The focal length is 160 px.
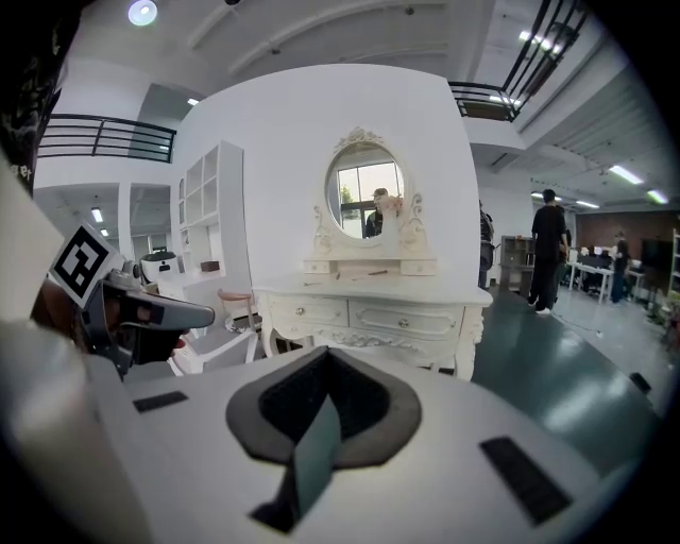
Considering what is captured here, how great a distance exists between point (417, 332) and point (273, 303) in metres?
0.598

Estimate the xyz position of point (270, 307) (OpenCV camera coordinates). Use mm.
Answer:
(-306, 169, 714)

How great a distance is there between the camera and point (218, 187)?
3.248 ft

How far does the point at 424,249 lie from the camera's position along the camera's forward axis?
78.2cm

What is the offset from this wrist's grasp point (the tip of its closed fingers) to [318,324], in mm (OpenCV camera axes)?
(-65, 165, 534)

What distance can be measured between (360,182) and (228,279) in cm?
119.6

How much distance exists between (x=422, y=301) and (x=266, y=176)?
132.1cm

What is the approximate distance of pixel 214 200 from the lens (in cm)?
113.2

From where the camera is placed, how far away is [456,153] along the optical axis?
0.633 metres

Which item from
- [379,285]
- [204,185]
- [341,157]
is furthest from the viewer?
[204,185]

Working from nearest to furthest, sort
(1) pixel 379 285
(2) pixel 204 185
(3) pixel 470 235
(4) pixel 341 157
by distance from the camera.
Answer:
(1) pixel 379 285, (3) pixel 470 235, (4) pixel 341 157, (2) pixel 204 185

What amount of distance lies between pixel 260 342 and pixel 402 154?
4.204 feet

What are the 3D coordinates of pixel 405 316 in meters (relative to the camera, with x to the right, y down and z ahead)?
(0.229, 0.146, 0.493)

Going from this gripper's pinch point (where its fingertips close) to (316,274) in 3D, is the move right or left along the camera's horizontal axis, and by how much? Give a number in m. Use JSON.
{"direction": "left", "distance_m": 0.102}

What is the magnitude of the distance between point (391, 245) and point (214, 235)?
176.6cm

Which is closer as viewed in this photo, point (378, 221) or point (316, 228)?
point (378, 221)

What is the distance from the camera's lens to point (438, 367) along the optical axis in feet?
2.624

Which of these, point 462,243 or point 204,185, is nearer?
point 462,243

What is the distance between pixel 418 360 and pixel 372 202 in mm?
809

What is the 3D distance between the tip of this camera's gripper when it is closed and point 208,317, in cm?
16.1

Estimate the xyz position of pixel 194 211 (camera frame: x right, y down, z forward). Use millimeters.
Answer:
(-1391, -592, 1232)

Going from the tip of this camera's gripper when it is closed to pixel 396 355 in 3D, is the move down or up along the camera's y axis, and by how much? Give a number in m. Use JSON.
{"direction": "down", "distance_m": 0.256}

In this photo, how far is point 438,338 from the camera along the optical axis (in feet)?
1.509

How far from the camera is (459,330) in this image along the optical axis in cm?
44.5

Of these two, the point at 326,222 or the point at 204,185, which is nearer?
the point at 326,222

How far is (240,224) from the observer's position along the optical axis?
1.226 m

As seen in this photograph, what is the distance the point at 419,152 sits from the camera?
69.5 cm
